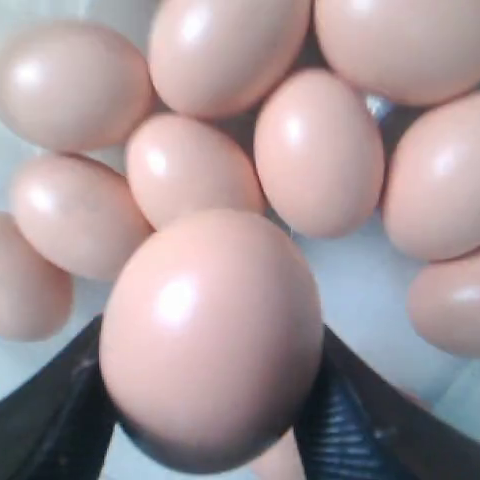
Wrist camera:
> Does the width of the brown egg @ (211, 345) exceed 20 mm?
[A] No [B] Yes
B
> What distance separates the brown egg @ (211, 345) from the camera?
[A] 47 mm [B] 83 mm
B
